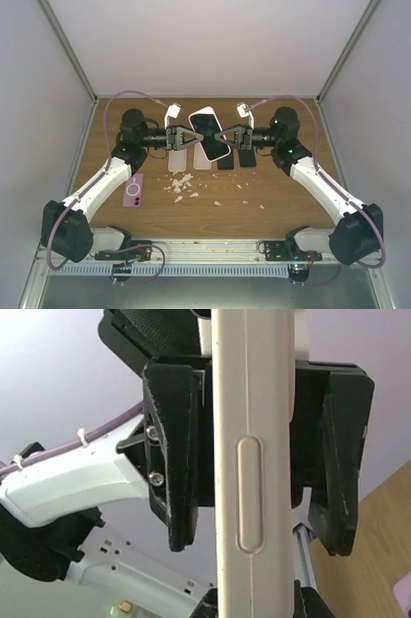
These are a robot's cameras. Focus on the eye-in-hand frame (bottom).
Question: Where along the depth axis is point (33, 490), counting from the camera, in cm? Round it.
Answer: Looks like 42 centimeters.

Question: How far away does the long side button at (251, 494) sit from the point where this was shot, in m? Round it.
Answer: It's 0.06 meters away.

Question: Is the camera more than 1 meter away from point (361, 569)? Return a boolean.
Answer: false

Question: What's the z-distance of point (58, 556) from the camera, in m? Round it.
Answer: Somewhere near 0.47 meters.

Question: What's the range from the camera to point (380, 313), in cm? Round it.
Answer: It's roughly 64 centimeters from the lens.

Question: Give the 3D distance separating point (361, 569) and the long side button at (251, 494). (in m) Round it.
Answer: Close to 0.60 meters.

